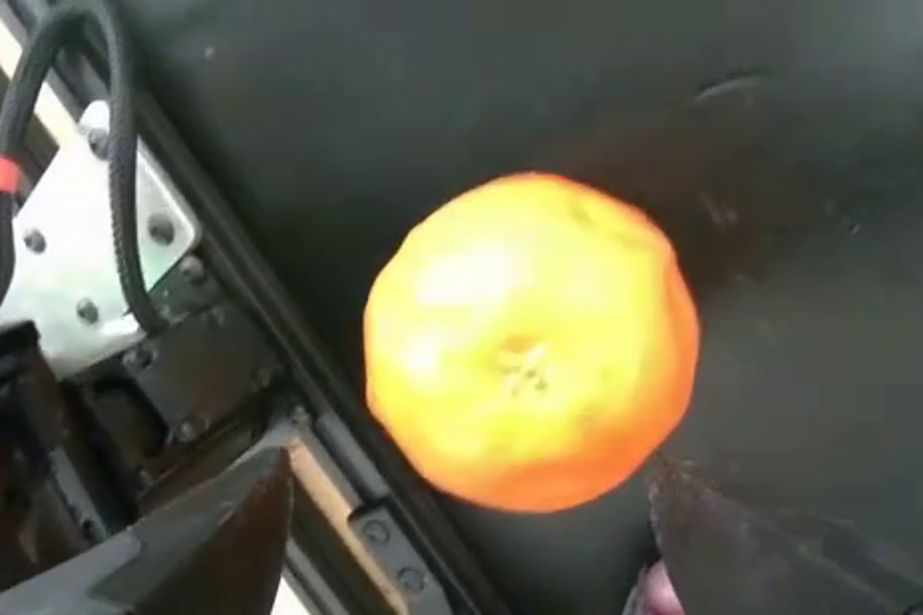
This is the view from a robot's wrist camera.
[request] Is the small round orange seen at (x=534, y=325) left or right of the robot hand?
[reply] Right
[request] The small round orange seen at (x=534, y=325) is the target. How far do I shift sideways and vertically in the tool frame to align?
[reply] Right by 0.010 m; up by 0.025 m
